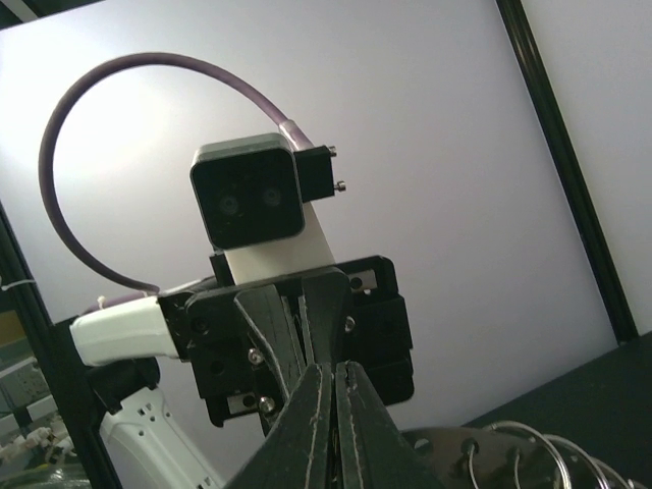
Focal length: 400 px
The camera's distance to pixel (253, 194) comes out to 16.8 cm.
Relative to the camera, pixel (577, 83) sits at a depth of 72.8 cm.
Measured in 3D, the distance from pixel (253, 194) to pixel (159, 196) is 58.6 cm.
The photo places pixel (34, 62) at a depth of 66.5 cm.
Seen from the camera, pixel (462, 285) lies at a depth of 78.0 cm.
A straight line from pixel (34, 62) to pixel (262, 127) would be 39.4 cm long.
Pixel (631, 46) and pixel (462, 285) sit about 47.1 cm from each other.
